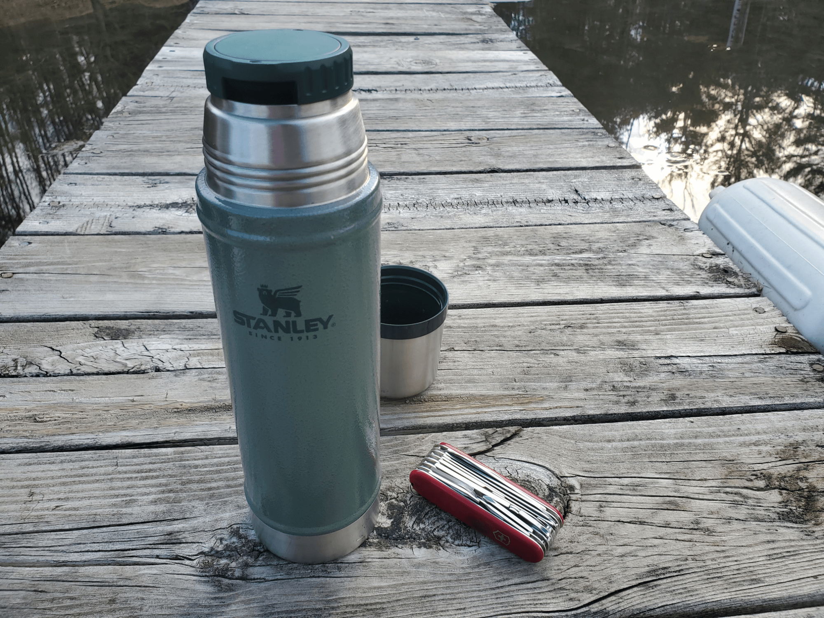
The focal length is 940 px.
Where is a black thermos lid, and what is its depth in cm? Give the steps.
Position in the image: (277, 66)
Edges: (203, 66), (350, 66)
Size in pixels = 350 − 203 = 147 px
True size ≈ 6.2 cm
Depth = focal length × true size / size in pixels = 940 × 6.2 / 147 = 39.6 cm
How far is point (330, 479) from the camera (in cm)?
49.8
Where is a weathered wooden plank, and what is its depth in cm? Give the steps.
Position in the image: (402, 203)
Edges: (21, 223), (664, 198)
Size in pixels = √((664 − 21)² + (223 − 198)²) = 643 px
True size ≈ 59.4 cm
Depth = focal length × true size / size in pixels = 940 × 59.4 / 643 = 86.8 cm
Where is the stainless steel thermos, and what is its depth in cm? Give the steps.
Position in the image: (295, 285)
Edges: (274, 33), (319, 561)
Size in pixels = √((319 − 274)² + (561 − 33)²) = 530 px
True size ≈ 24.5 cm
Depth = focal length × true size / size in pixels = 940 × 24.5 / 530 = 43.5 cm
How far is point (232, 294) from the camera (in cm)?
43.9
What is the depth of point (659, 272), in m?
0.766
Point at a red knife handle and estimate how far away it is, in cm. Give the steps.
Position in the image: (475, 516)
Edges: (409, 474), (541, 558)
Size in pixels = √((541 − 409)² + (558 − 474)²) = 156 px
True size ≈ 8.9 cm
Depth = focal length × true size / size in pixels = 940 × 8.9 / 156 = 53.6 cm
